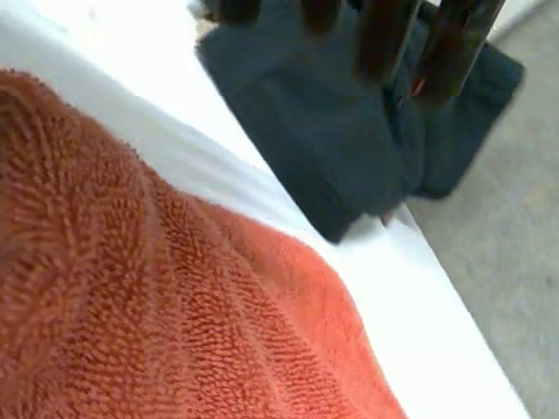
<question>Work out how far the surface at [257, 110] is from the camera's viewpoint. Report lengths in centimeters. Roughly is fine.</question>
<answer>46</answer>
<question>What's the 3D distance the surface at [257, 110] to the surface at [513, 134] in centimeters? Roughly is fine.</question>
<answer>46</answer>
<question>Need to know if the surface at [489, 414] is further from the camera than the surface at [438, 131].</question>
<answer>no</answer>
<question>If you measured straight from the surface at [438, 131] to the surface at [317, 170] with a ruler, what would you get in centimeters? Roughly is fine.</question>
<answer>24</answer>
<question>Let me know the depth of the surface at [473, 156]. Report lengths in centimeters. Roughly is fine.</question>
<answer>67</answer>
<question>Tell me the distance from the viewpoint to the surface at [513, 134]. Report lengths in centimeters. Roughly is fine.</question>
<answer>77</answer>
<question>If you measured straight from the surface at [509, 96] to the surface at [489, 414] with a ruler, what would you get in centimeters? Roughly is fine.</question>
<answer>35</answer>
